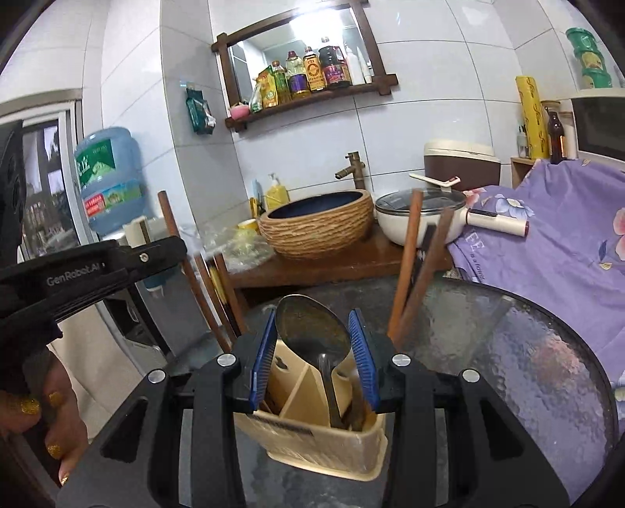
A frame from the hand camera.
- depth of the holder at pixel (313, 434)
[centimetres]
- The holder at pixel (313, 434) sits about 11.9 centimetres away.
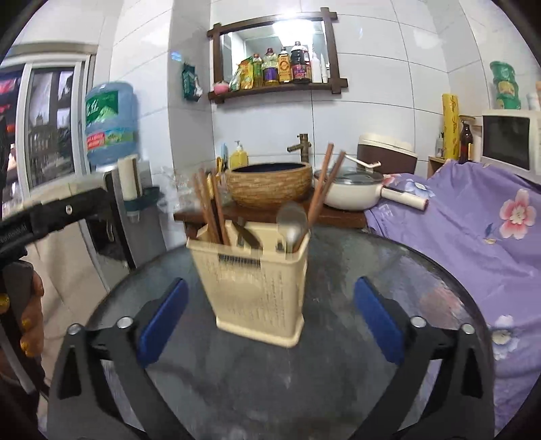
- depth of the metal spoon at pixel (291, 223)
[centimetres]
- The metal spoon at pixel (291, 223) sits about 23.8 centimetres away.
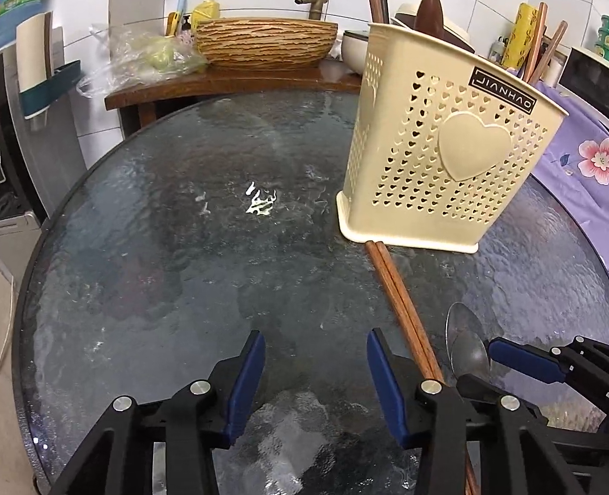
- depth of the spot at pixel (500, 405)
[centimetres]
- The spot at pixel (500, 405) sits about 5.8 centimetres away.
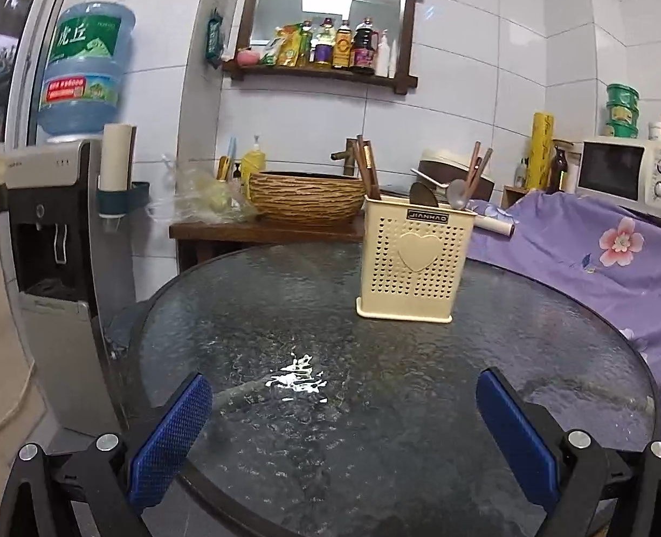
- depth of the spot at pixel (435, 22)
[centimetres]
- The spot at pixel (435, 22) sits about 111.1 centimetres away.
